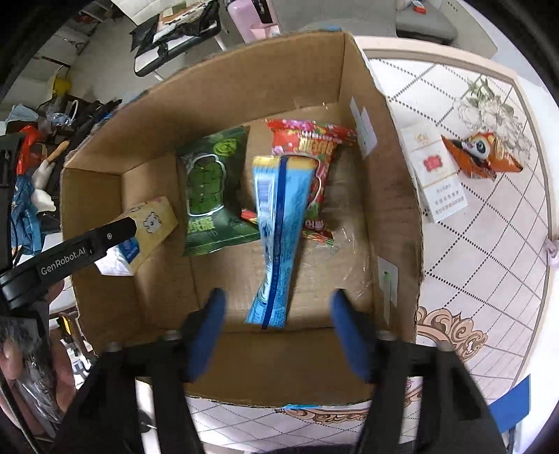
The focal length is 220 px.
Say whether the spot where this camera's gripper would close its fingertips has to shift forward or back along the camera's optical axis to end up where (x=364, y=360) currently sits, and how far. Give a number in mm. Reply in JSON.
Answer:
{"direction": "back", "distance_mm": 61}

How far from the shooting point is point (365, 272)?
202mm

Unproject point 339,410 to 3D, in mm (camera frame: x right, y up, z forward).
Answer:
(93, -260, 236)

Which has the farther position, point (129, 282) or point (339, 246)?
point (129, 282)

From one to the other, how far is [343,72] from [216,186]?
0.494 feet

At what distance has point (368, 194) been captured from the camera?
17.4 cm

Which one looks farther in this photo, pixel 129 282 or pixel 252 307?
pixel 129 282

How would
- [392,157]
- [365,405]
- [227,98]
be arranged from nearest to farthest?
[392,157] → [227,98] → [365,405]

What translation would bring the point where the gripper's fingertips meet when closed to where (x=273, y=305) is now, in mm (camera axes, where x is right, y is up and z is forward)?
(-5, -32, 81)

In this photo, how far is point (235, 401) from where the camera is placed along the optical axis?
0.414 feet

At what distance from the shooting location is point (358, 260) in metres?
0.203

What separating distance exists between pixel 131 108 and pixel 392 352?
0.236m

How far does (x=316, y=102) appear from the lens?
0.189 meters

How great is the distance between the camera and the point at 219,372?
0.164m

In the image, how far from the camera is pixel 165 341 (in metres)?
0.070

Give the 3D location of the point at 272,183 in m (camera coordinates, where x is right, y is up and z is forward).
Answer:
(-0.004, 0.042, 0.164)

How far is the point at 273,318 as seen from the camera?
0.706ft

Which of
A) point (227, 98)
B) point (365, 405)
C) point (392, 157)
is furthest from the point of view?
point (365, 405)

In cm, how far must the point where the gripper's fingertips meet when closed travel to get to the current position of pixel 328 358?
8.7

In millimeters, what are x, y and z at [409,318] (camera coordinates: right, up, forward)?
(80, -49, 106)

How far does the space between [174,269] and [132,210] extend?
3.71 inches

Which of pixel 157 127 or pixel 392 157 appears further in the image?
pixel 157 127

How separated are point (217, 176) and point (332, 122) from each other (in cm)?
12.7

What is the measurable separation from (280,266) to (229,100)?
0.160 metres

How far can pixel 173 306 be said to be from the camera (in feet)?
0.834

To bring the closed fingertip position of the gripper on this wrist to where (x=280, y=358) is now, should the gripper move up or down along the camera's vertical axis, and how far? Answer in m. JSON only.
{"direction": "down", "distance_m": 0.075}

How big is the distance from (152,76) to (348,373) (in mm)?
1806
